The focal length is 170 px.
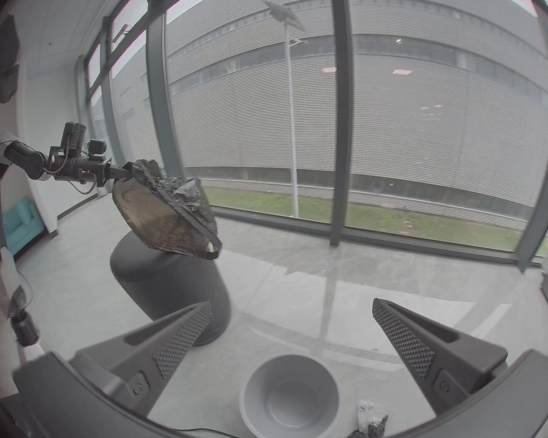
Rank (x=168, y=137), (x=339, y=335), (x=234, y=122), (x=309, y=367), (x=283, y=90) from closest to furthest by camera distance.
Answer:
(x=309, y=367) → (x=339, y=335) → (x=283, y=90) → (x=234, y=122) → (x=168, y=137)

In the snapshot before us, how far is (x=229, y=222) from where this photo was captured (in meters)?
1.338

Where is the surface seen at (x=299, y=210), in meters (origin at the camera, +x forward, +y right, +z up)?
(1.158, 0.173, 0.055)

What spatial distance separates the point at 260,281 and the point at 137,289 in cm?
56.6

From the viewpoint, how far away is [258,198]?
1.253m

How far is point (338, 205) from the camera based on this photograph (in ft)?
2.934

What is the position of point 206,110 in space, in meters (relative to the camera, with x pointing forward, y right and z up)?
(1.064, -0.482, 0.754)

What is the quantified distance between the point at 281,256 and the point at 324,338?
19.74 inches

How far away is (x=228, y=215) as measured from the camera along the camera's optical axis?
137.2 centimetres

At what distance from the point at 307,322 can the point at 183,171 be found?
1.509 m

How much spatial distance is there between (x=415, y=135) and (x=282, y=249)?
94.4 cm

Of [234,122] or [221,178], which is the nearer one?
[234,122]

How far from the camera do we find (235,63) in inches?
32.33

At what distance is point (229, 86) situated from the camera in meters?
0.916

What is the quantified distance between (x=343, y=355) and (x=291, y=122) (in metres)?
1.109

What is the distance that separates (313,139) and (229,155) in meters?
0.601

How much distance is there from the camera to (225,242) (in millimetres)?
1129

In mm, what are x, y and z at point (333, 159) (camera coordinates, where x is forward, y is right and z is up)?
(890, 323, 326)

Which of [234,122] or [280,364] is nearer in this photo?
[280,364]

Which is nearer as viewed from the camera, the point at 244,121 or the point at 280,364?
the point at 280,364

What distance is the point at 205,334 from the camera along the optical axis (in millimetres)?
551

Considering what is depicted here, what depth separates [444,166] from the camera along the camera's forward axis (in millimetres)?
616

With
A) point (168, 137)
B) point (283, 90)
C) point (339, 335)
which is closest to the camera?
point (339, 335)
